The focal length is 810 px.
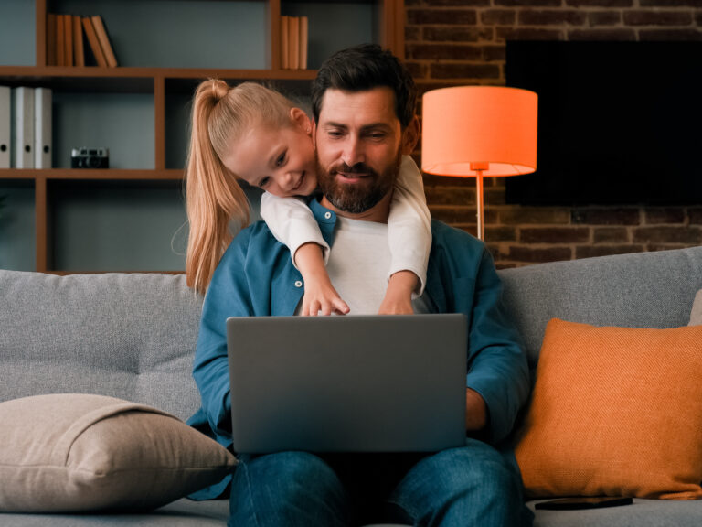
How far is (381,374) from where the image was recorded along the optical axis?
103cm

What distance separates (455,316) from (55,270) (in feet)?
8.53

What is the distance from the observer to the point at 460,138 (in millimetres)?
2793

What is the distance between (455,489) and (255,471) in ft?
0.91

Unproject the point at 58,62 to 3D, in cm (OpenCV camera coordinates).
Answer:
(-114, -78, 310)

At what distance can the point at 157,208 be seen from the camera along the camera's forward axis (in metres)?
3.37

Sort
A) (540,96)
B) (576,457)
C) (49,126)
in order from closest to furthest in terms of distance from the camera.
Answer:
(576,457)
(49,126)
(540,96)

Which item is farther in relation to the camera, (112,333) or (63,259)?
(63,259)

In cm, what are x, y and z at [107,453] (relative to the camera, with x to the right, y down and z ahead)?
(-32, 25, 104)

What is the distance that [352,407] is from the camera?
1.05 metres

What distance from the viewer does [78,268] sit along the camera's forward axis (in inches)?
130

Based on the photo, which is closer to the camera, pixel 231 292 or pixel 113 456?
pixel 113 456

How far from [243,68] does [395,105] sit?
198cm

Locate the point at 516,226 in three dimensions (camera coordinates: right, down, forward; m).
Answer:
(0.76, -0.17, 3.73)

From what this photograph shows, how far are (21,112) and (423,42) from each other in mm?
1763

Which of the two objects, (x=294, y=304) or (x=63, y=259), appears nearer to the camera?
(x=294, y=304)

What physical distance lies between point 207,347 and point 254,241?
0.80 feet

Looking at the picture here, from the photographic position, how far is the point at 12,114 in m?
3.08

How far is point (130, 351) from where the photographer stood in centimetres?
159

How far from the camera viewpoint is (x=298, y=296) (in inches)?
58.9

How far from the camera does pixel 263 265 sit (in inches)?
60.6

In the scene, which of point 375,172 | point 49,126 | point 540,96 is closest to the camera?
point 375,172

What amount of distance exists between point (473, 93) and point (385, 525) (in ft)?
6.17
